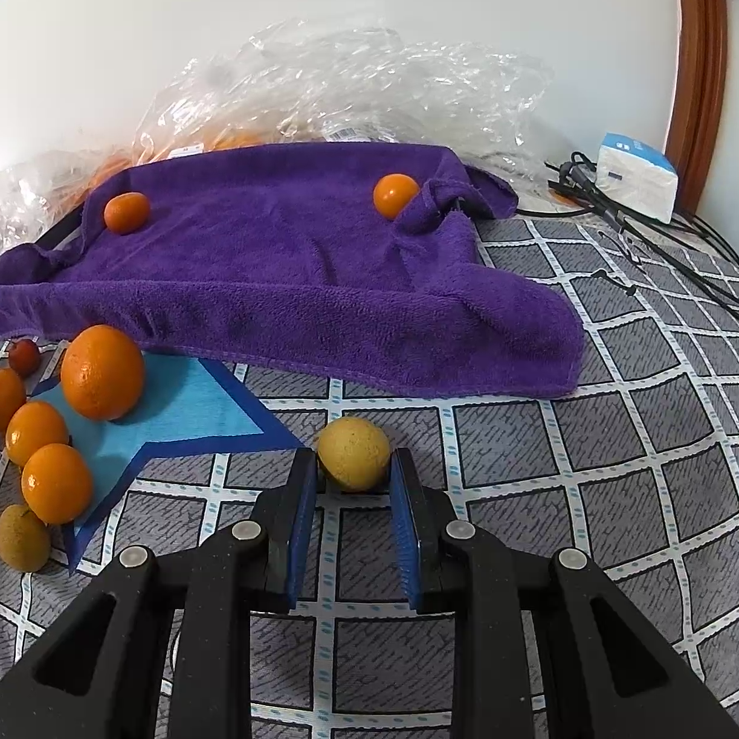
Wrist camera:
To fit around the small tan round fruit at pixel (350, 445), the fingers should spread 24 millimeters.
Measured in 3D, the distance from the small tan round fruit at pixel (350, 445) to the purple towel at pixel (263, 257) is 142 millimeters.
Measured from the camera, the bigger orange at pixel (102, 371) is 126 millimeters away.
